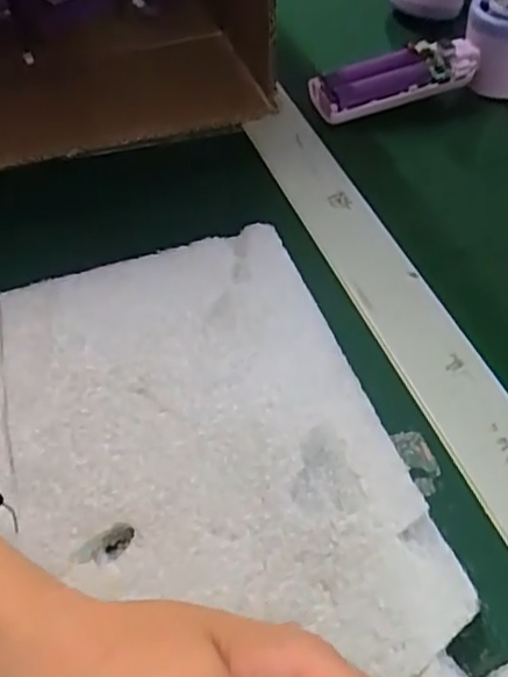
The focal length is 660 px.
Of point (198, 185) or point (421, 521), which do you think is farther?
point (198, 185)

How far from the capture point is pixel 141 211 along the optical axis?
352 millimetres

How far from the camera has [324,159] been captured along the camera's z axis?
399mm

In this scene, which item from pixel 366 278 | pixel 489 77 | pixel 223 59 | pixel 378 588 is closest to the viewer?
pixel 378 588

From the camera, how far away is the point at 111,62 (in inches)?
19.24

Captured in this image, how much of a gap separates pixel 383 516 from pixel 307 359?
0.256 ft

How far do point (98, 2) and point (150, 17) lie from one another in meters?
0.04

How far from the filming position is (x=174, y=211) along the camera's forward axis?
34.6 cm

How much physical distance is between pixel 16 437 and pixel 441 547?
0.17 m

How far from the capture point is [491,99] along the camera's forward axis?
0.46 m

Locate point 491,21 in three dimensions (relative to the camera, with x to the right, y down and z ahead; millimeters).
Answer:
(156, -209, 432)

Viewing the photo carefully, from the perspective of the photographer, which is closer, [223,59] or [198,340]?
[198,340]

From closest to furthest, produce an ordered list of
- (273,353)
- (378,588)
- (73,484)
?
(378,588) → (73,484) → (273,353)

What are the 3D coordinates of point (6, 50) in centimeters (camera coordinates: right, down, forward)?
(-16.6, -19.3, 44.7)

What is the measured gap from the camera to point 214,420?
277mm

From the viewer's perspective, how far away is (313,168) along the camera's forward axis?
1.322ft

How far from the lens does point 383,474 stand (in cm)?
26.3

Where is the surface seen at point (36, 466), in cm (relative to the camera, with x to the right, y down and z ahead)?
(-8.5, 5.0, 26.1)

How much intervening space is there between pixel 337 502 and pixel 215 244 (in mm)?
148

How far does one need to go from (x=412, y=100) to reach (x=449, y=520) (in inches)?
11.60

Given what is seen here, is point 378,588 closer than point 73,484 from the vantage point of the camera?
Yes

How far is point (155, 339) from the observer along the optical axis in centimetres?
30.1

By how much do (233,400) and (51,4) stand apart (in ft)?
1.15
